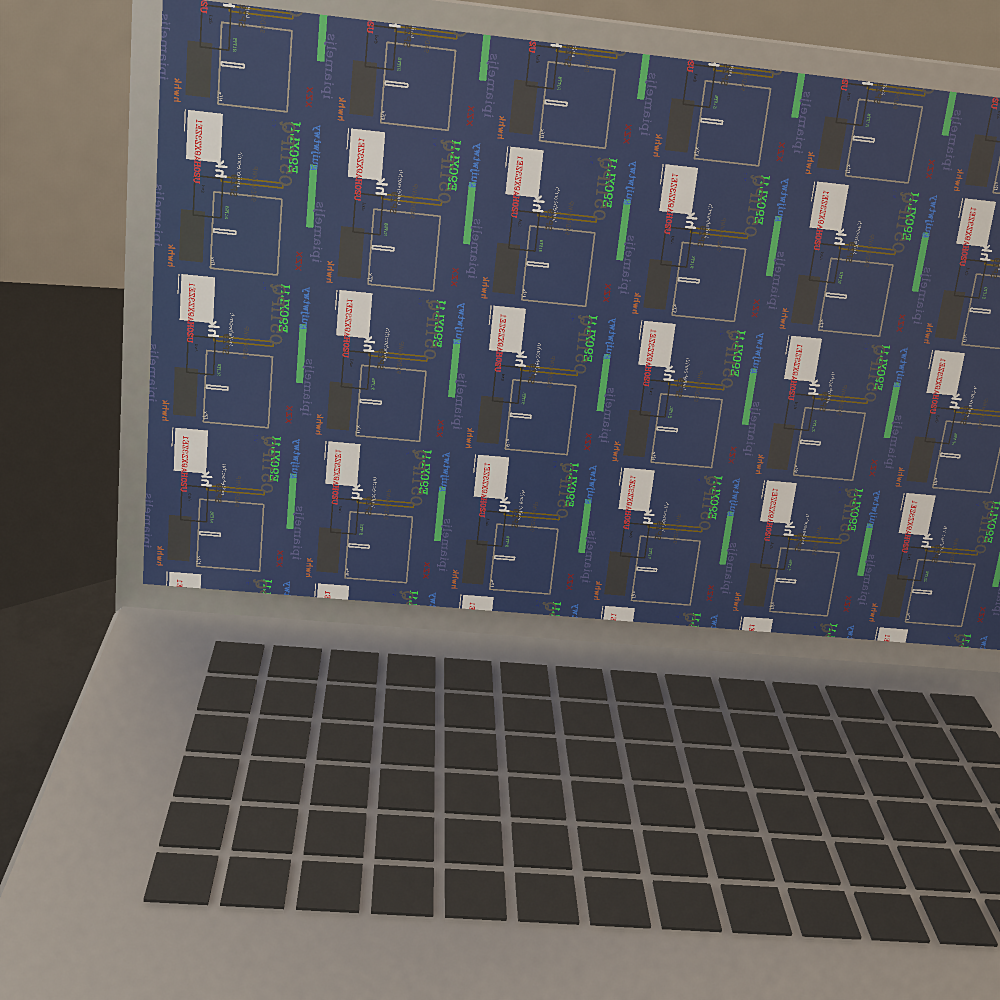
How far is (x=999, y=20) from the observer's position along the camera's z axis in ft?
10.20

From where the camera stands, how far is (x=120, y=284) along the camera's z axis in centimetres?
306.1

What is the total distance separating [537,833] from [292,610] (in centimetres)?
12.6

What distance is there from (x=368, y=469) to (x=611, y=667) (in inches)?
4.22

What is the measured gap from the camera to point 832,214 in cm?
39.5

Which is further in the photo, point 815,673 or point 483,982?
point 815,673

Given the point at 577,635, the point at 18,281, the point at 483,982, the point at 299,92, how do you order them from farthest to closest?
the point at 18,281 > the point at 577,635 > the point at 299,92 > the point at 483,982

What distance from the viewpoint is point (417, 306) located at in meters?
0.39

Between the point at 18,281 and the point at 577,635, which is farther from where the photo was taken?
the point at 18,281

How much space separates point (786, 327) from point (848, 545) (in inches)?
3.20

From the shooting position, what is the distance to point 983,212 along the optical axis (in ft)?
1.30

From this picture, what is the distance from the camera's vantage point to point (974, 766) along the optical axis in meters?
0.39

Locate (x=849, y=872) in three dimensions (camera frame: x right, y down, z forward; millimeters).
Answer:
(99, 105, 342)

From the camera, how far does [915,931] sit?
0.33 m

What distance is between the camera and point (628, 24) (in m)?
0.38

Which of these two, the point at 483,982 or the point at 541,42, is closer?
the point at 483,982

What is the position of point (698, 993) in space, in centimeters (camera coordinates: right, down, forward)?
(4.9, 12.2, 30.0)

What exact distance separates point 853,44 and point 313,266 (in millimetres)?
3052

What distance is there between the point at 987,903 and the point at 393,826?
0.17 m

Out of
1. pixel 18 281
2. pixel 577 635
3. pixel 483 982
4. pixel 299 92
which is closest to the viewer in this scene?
pixel 483 982

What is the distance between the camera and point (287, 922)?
11.96 inches

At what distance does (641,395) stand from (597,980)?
0.19 metres

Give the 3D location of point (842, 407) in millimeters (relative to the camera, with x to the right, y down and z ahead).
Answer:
(117, -31, 412)
